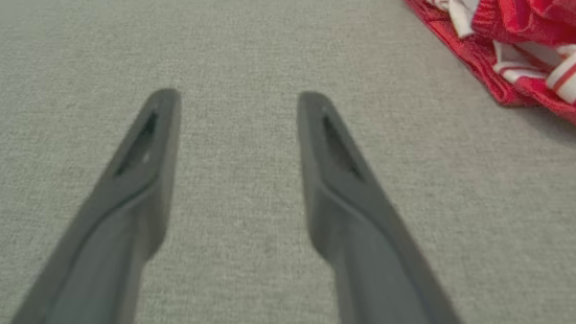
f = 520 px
Prompt: Is the point at (36, 254) less than 400 millimeters away from where the picture was taken? Write 1 for yes and 0 for no.
Response: 1

Prompt: How far into the scene is the point at (491, 62), counting from the camera (millimetres)? Digits only.
Response: 300

Prompt: The point at (51, 69) farther than the point at (53, 202) by (millimetres)? Digits only.
Response: 78

Prompt: Depth estimate for the point at (468, 8), please. Report lengths in millimetres. Digits only.
Response: 327

Prompt: In this image, which is closer: the point at (164, 4) or the point at (70, 109)?
Response: point at (70, 109)

